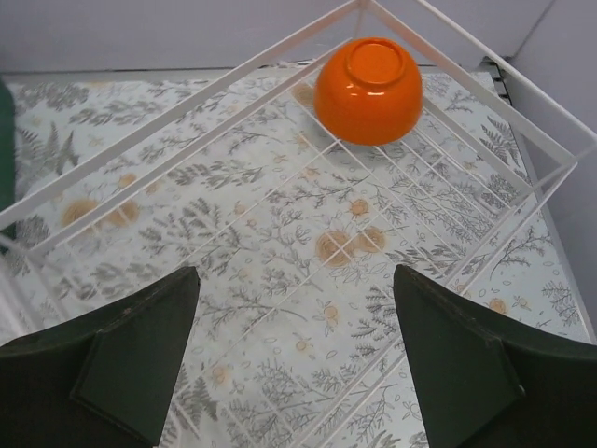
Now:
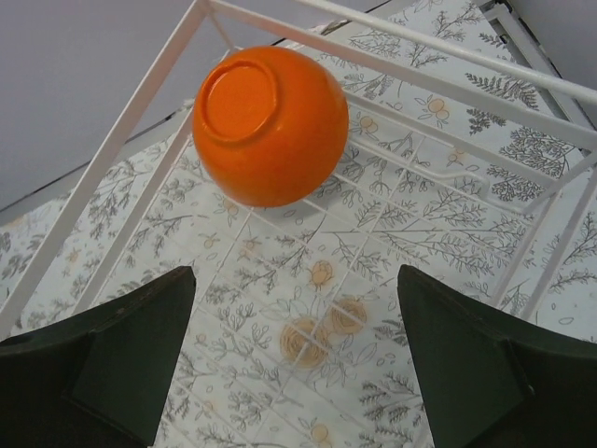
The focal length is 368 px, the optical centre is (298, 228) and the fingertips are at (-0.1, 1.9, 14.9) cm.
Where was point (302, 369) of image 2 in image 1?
[329, 266]
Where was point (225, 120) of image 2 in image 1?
[360, 68]
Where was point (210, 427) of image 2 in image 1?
[241, 287]
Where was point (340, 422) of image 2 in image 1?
[347, 308]
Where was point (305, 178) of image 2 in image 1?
[381, 134]
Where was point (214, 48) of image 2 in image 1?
[344, 32]
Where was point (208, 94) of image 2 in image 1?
[356, 50]
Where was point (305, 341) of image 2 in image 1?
[336, 248]
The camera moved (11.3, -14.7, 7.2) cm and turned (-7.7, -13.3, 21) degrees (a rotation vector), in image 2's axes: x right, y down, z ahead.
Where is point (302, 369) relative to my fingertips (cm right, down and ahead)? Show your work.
Match in image 1: (329, 266)
Lens distortion: small
With the camera's turn undone = (329, 266) rotated by (7.7, 13.3, -21) degrees = (420, 188)
Parallax in y = 188 - 369 = -181 px
Pixels from centre = 188 - 228 = -40 px
Depth = (focal length * move down - pixels from centre * move ahead) / parallax = (368 * (-14.7) - (-40) * 7.2) / (-181) = (-5409.6 - (-288)) / (-181) = -5121.6 / (-181) = 28.3 cm
Right of the camera = (x - centre x) * depth / focal length = (302 - 298) * 28.3 / 368 = 0.3 cm
Down from the camera = (y - centre y) * depth / focal length = (369 - 228) * 28.3 / 368 = 10.8 cm
From the fingertips = (right, down, depth) - fingertips = (0.3, 10.8, 28.3) - (-0.1, 1.9, 14.9) = (0.4, 8.9, 13.4) cm
Between the fingers? no
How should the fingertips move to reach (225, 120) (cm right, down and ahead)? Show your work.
Match in image 1: (360, 68)
Lens distortion: small
With the camera's turn undone = (360, 68) rotated by (7.7, 13.3, -21) degrees = (378, -34)
Parallax in y = -34 - 120 = -154 px
Pixels from centre = -34 - 228 = -262 px
Depth = (focal length * move down - pixels from centre * move ahead) / parallax = (368 * (-14.7) - (-262) * 7.2) / (-154) = (-5409.6 - (-1886.4)) / (-154) = -3523.2 / (-154) = 22.9 cm
Right of the camera = (x - centre x) * depth / focal length = (225 - 298) * 22.9 / 368 = -4.5 cm
Down from the camera = (y - centre y) * depth / focal length = (120 - 228) * 22.9 / 368 = -6.7 cm
From the fingertips = (right, down, depth) - fingertips = (-4.5, -6.7, 22.9) - (-0.1, 1.9, 14.9) = (-4.4, -8.6, 8.0) cm
Between the fingers? no
